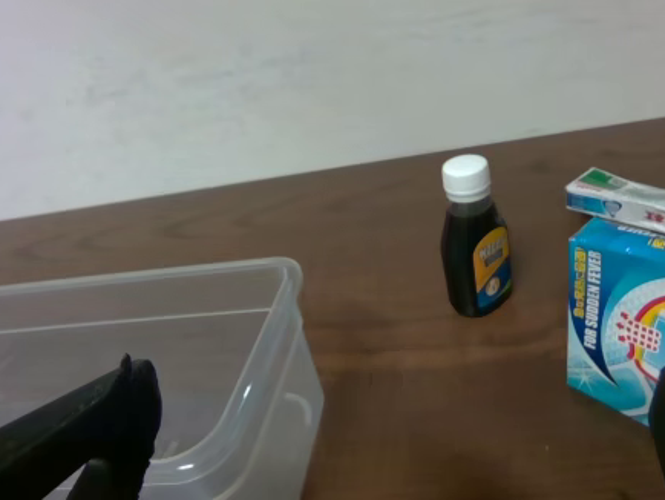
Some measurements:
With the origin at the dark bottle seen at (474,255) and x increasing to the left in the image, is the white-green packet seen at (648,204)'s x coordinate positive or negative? Negative
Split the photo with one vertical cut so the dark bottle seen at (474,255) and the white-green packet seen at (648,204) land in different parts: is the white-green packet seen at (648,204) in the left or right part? Right
